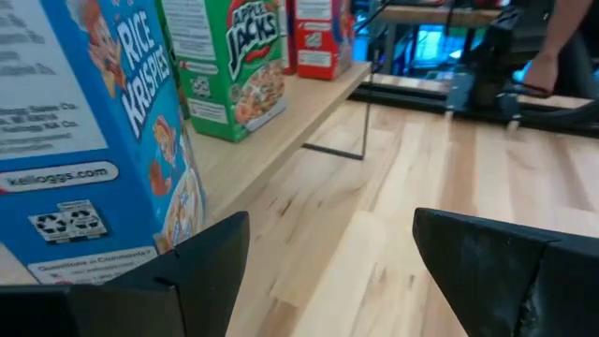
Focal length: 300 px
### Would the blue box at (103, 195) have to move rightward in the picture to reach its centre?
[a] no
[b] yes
b

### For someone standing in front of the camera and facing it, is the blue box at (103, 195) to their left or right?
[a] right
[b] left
a

